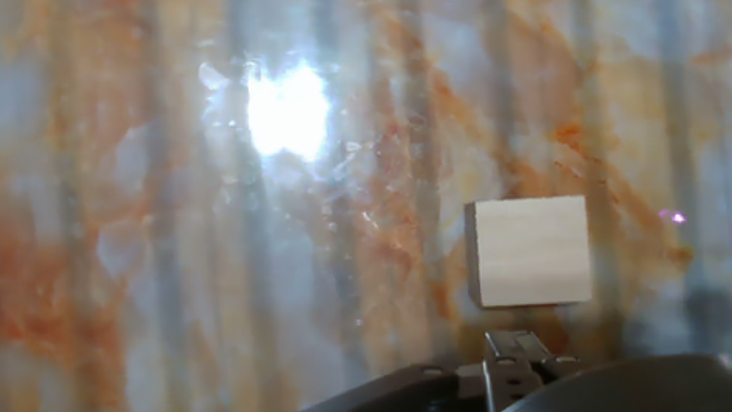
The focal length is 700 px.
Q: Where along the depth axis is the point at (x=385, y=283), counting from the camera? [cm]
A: 36.4 cm
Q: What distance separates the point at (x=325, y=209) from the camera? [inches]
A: 14.4 in
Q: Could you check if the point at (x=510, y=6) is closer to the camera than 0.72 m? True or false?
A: True
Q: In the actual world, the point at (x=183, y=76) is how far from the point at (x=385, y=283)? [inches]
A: 5.9 in
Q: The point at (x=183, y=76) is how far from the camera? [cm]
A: 36.6 cm
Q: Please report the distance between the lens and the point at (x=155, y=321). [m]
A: 0.365 m
